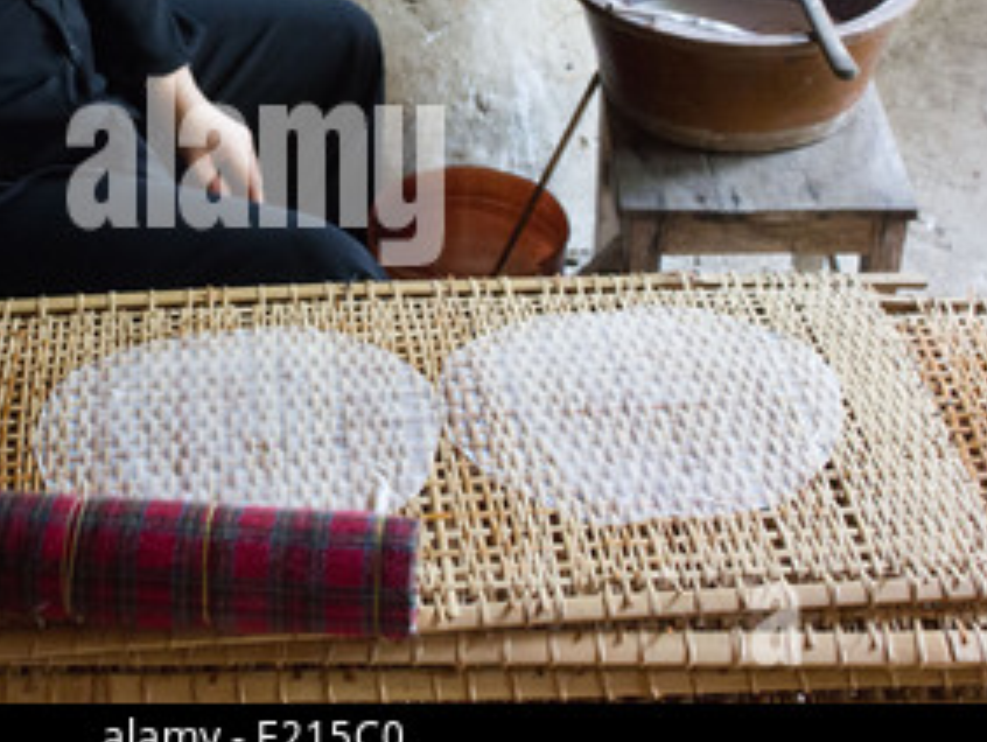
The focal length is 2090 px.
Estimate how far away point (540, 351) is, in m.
1.505
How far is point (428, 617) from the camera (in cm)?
134.6
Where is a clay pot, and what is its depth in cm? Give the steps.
Pixel: (736, 61)
Endpoints: (596, 40), (915, 5)
Size in pixels = sqrt((915 - 596)^2 + (40 - 5)^2) = 321 px
Real size ≈ 28.8 cm
Distance = focal length * real size / size in pixels = 2090 * 28.8 / 321 = 187.5 cm
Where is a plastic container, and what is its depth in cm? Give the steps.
Pixel: (470, 229)
Endpoints: (372, 229), (568, 229)
Size in pixels = 568 - 372 = 196 px
Real size ≈ 21.4 cm
Distance = focal length * real size / size in pixels = 2090 * 21.4 / 196 = 228.2 cm
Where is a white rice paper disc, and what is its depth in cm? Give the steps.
Pixel: (246, 425)
Endpoints: (36, 428), (439, 421)
Size in pixels = sqrt((439 - 36)^2 + (428 - 421)^2) = 403 px
Real size ≈ 28.0 cm
Distance = focal length * real size / size in pixels = 2090 * 28.0 / 403 = 145.2 cm
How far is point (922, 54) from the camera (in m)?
2.785
